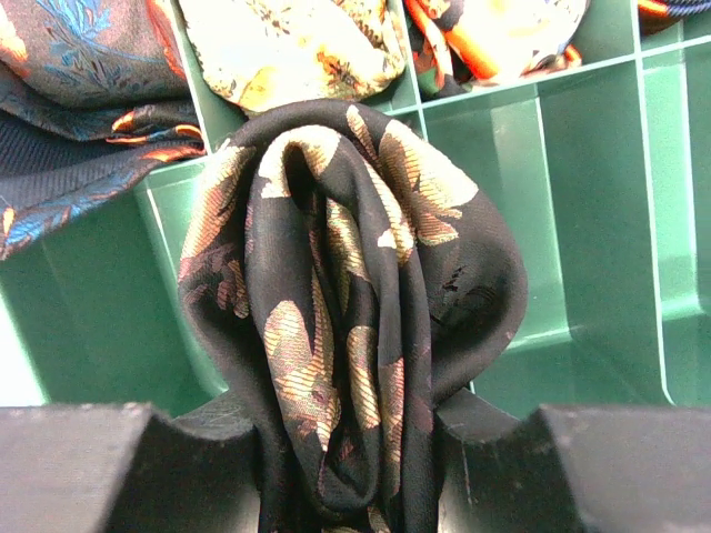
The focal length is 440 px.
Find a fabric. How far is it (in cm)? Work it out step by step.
Pixel: (351, 277)
Opposite edges: (187, 316), (522, 316)
Size in pixels = 522 − 187 = 335 px
True size ≈ 6.7 cm
Depth = focal length × true size / size in pixels = 440 × 6.7 / 335 = 8.8 cm
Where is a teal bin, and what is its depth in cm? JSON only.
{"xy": [591, 156], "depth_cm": 15.0}
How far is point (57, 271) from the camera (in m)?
0.14
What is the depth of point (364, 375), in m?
0.08
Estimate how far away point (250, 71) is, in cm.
13.3
